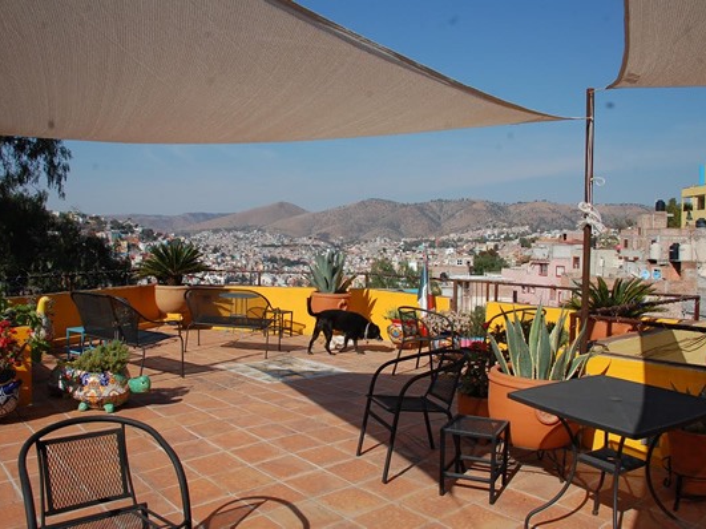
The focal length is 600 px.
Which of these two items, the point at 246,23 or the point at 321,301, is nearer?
the point at 246,23

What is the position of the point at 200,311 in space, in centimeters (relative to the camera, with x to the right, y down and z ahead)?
(-182, 56, 709)

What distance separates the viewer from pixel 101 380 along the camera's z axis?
4373mm

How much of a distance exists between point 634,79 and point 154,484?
3.37m

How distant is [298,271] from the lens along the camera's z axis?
9.22 m

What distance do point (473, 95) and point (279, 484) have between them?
244cm

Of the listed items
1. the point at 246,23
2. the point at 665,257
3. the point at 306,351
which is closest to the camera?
the point at 246,23

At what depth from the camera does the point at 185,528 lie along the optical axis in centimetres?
190

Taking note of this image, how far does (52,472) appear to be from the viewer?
6.60ft

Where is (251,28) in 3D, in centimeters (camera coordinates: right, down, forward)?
(-47, -110, 278)

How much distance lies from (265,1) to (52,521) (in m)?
2.46

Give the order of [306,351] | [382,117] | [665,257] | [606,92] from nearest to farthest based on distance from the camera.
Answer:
[606,92] < [382,117] < [306,351] < [665,257]

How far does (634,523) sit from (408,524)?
1066mm

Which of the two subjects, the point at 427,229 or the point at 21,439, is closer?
the point at 21,439

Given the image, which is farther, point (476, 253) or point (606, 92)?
point (476, 253)

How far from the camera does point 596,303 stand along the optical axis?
581cm

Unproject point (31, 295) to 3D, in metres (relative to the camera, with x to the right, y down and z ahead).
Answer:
(-3.57, 0.35, 6.62)

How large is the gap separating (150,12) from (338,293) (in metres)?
5.92

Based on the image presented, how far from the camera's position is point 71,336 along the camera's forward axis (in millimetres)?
7227

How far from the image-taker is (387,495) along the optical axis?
10.0 feet

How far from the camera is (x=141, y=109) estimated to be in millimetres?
3985

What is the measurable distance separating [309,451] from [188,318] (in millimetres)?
5629

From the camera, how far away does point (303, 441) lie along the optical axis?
3.84 m
